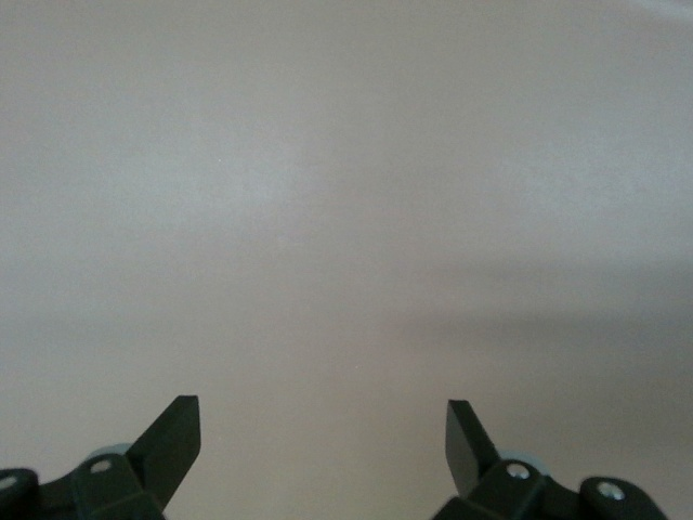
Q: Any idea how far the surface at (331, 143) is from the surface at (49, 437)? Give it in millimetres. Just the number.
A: 607
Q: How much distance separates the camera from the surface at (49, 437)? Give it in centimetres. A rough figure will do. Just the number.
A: 63
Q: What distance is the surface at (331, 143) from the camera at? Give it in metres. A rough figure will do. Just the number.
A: 0.58
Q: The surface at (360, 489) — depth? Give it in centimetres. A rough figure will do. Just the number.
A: 62
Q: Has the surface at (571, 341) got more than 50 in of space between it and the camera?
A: No
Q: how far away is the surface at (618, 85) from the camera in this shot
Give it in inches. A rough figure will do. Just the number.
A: 22
